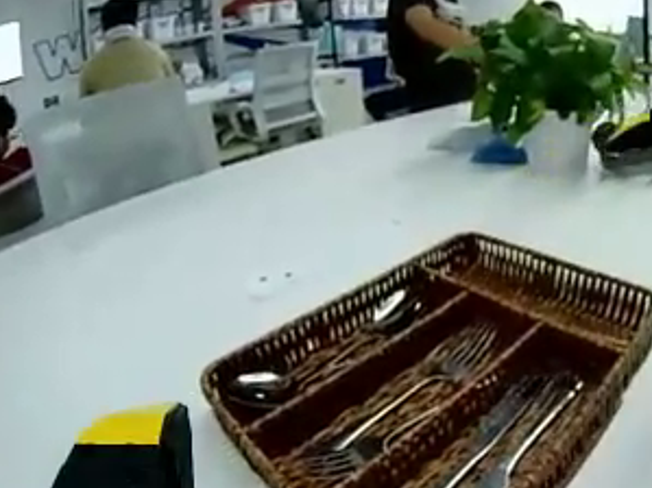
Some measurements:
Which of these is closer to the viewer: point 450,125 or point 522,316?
Point 522,316.
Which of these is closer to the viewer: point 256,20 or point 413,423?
Point 413,423.
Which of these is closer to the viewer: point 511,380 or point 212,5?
Point 511,380.
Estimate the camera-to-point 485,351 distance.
39.6 centimetres.
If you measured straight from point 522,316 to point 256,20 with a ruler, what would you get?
489.3 centimetres.
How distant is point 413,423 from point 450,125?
106.1 centimetres.
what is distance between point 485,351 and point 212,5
488.6 centimetres.
